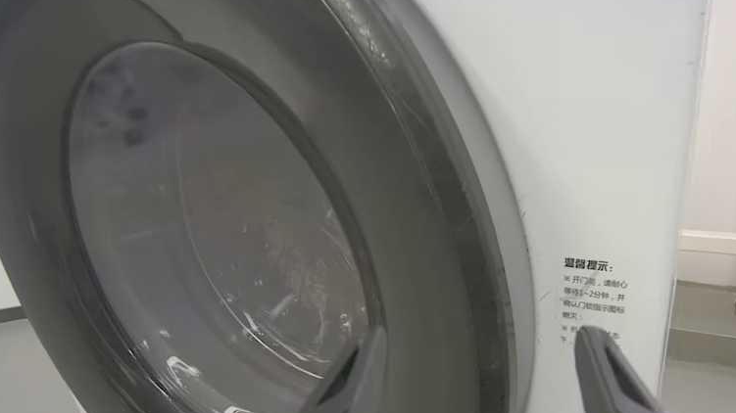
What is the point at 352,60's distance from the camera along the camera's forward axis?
7.36 inches

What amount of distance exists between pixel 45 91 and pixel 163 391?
24.9cm

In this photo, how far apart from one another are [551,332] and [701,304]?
917 millimetres

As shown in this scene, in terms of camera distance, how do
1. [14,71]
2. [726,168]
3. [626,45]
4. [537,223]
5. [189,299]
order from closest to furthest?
[626,45]
[537,223]
[14,71]
[189,299]
[726,168]

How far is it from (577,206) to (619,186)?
0.064ft

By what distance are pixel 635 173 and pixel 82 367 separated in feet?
1.543

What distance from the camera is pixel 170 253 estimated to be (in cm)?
44.1

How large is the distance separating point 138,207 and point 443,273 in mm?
314

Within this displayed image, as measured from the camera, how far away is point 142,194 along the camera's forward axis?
41.7 centimetres

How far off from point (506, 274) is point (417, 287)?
3.9 centimetres

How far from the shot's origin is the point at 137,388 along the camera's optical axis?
439 millimetres

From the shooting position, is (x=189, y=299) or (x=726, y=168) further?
(x=726, y=168)

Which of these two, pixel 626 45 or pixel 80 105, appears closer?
pixel 626 45

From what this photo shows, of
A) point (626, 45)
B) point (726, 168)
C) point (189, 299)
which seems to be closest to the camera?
point (626, 45)

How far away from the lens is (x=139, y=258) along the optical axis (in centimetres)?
44.2

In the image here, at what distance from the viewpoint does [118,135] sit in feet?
1.265

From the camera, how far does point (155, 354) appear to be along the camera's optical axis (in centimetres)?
44.7

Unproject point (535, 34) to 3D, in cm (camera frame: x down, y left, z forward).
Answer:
(-6.8, -6.6, 18.8)

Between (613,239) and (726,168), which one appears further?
(726,168)

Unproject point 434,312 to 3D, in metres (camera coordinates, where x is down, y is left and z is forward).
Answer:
(0.045, -0.028, 0.202)

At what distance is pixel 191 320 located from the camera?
1.483 feet

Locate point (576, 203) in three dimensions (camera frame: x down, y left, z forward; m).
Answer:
(-0.002, -0.089, 0.197)

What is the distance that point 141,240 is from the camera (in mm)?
437
